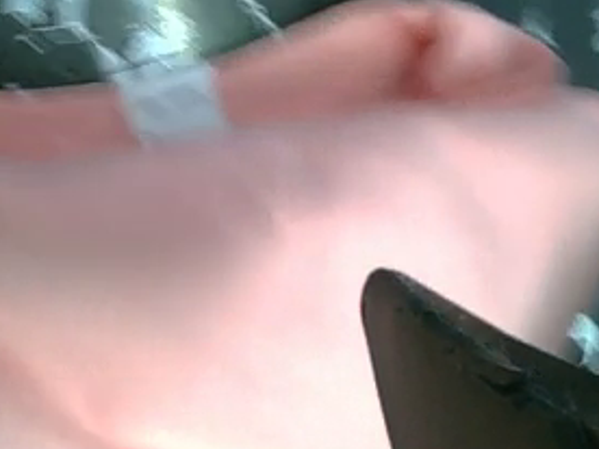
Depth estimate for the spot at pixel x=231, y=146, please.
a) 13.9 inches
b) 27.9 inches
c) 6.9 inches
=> c) 6.9 inches
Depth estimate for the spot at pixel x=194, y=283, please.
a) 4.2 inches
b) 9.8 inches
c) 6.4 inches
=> c) 6.4 inches
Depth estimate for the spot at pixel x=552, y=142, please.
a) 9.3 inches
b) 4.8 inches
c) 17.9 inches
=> a) 9.3 inches
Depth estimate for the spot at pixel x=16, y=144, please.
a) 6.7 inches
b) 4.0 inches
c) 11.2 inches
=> a) 6.7 inches
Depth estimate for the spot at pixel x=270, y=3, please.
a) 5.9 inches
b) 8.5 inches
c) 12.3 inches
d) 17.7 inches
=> b) 8.5 inches
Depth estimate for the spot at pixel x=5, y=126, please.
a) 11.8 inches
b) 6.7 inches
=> b) 6.7 inches
